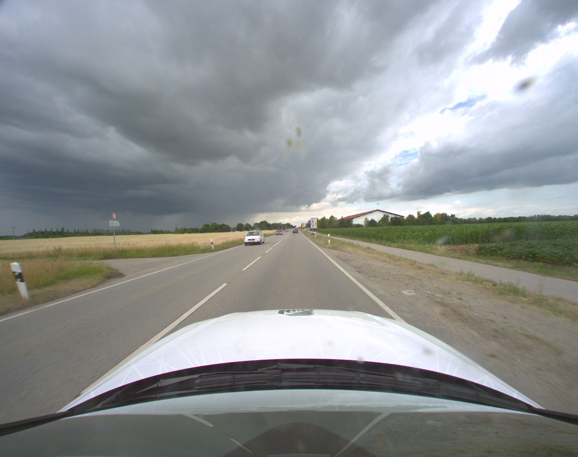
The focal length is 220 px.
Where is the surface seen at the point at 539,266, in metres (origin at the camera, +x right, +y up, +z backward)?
(8.97, -1.40, -7.88)

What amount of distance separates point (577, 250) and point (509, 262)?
200cm

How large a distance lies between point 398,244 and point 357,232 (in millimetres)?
15323

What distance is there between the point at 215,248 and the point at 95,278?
34.7 ft

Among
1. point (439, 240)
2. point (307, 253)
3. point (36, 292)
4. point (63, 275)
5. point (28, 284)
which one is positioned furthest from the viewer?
point (439, 240)

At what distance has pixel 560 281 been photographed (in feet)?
19.9

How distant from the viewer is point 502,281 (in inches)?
222

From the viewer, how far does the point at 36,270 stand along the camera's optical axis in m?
6.87

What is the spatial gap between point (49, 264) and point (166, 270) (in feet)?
11.2

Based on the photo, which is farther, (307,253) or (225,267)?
(307,253)

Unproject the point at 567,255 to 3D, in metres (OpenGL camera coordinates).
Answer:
(9.70, -0.99, -7.64)

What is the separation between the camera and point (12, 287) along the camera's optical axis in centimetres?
617

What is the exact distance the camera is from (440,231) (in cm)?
1981

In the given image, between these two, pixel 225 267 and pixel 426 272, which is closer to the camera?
pixel 426 272

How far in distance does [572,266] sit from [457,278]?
17.6 ft

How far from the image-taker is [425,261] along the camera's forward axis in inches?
377

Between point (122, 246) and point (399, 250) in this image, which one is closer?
point (399, 250)

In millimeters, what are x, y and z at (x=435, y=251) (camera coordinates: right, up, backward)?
(8957, -1476, -13572)

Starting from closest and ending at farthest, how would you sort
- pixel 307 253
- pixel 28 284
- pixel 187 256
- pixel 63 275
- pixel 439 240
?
pixel 28 284 < pixel 63 275 < pixel 307 253 < pixel 187 256 < pixel 439 240

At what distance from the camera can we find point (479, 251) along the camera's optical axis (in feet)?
36.5

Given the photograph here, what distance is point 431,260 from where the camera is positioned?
10.2 meters

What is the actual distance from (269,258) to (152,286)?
5.76 m

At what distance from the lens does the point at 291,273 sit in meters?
7.36
